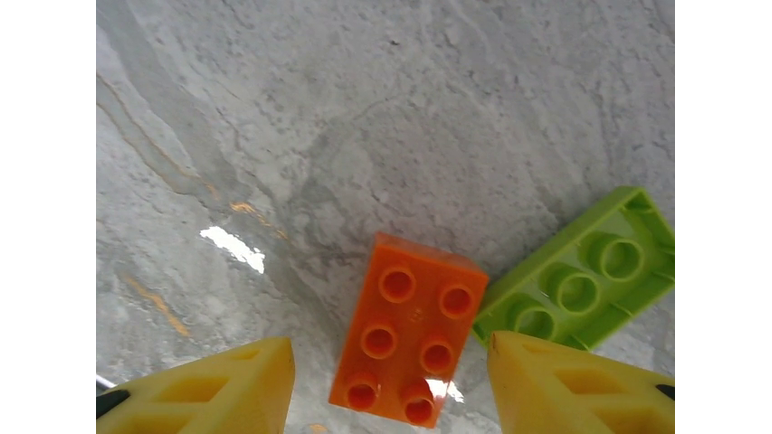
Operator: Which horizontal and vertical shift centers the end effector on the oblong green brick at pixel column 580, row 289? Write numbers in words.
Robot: six centimetres right, then one centimetre up
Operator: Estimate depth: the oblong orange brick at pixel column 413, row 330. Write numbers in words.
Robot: nine centimetres
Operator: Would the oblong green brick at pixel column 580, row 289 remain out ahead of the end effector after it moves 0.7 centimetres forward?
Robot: yep
